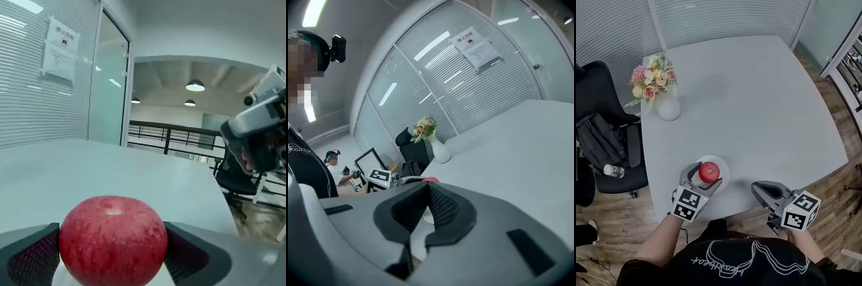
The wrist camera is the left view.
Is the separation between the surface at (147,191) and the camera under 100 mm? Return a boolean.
false
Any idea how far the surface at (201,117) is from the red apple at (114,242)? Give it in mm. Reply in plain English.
The distance is about 6118 mm.
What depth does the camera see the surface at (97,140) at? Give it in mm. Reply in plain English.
It's roughly 1496 mm from the lens.
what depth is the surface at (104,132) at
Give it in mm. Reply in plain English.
It's roughly 1667 mm from the lens.
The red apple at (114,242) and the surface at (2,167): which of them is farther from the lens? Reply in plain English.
It's the surface at (2,167).
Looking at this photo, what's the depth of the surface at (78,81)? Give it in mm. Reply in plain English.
About 1050 mm from the camera.
